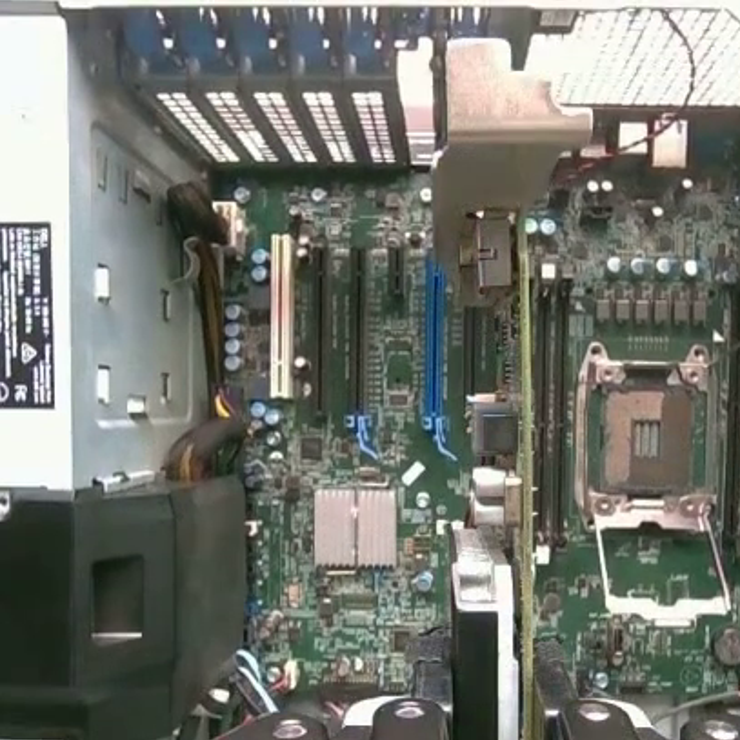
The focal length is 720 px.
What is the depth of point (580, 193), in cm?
38.3
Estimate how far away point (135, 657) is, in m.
0.269
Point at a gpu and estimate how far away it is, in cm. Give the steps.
Position in the image: (479, 688)
Edges: (453, 689), (519, 689)
Apparent size = 519 - 453 = 66 px
Actual size ≈ 1.1 cm
Distance from the camera = focal length · actual size / apparent size = 720 · 1.1 / 66 = 12.0 cm
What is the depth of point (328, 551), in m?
0.387
